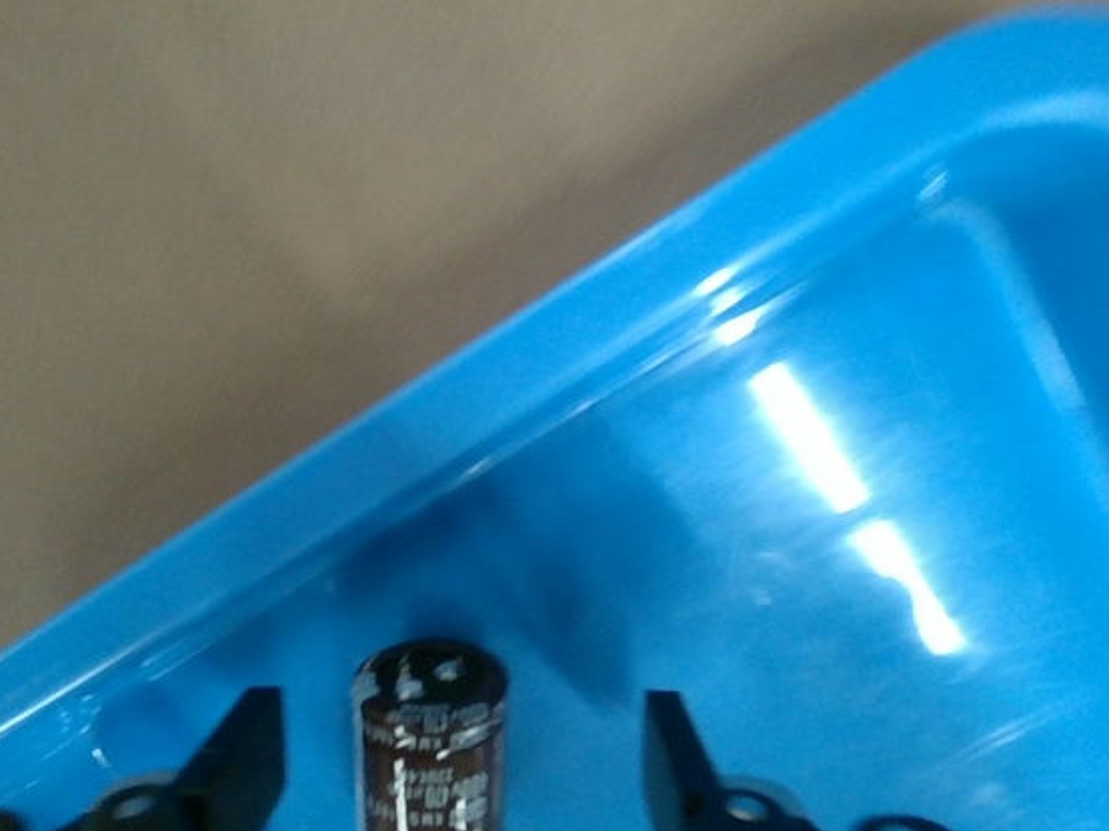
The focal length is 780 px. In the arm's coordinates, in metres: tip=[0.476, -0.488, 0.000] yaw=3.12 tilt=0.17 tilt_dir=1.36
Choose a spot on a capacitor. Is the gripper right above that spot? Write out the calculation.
Capacitor: at (433, 773)
Going straight down, the gripper lands at: (462, 746)
Offset right in the picture ≈ -0.002 m
Offset up in the picture ≈ 0.014 m (measured in the arm's xy plane; from this camera angle, the point appears below the landing spot)
Picture right, in the arm's axes = (cos(yaw), sin(yaw)) = (cos(3.12), sin(3.12)) = (-1.000, 0.022)
Picture up, in the arm's axes = (-sin(yaw), cos(yaw)) = (-0.022, -1.000)
Move = offset right × picture right + offset up × picture up = -0.002 × (-1.000, 0.022) + 0.014 × (-0.022, -1.000) = (0.002, -0.014) m
New position = tip + move = (0.476, -0.488) + (0.002, -0.014) = (0.478, -0.502) m
Distance to move = √(0.002² + (-0.014)²) = 0.014 m
Lined up (within 0.02 m)? 0.014 < 0.02, so yes
